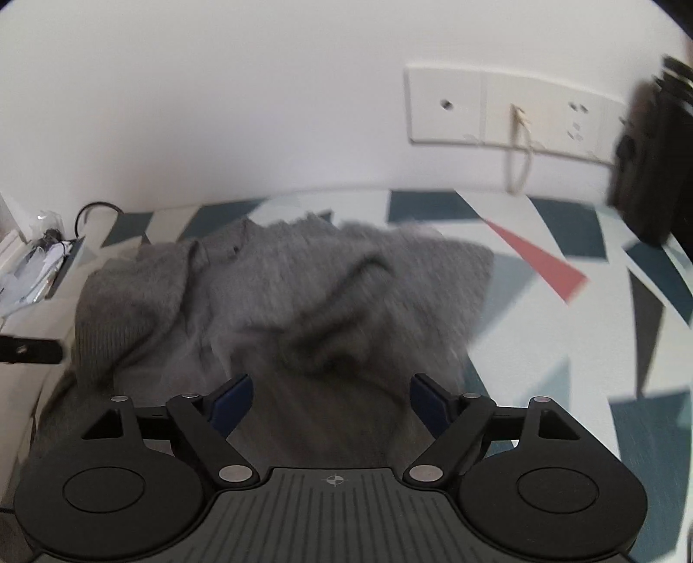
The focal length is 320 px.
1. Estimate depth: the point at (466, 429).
7.3cm
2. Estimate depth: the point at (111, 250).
40.6cm
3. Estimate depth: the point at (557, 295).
23.7cm
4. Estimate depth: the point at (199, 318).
24.8cm
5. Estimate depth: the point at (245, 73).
29.8cm
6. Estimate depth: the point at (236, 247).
31.7cm
